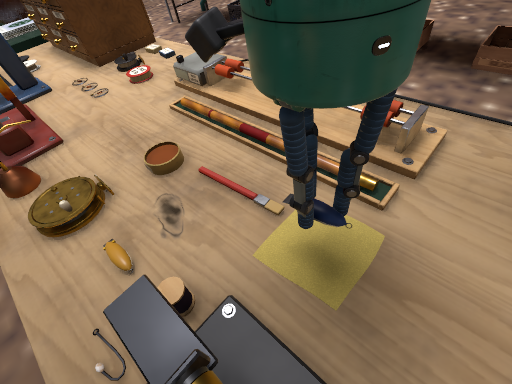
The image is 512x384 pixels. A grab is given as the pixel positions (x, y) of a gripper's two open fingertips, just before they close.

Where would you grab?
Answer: [[230, 196], [243, 183]]

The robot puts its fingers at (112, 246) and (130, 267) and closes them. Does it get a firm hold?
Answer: No

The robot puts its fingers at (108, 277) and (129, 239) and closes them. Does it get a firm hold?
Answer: Yes

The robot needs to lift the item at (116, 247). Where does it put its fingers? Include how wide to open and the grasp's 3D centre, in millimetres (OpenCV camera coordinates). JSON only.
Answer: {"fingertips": [[107, 270], [135, 247]], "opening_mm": 44, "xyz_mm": [-187, 92, 372]}

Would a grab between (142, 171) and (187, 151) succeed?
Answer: Yes

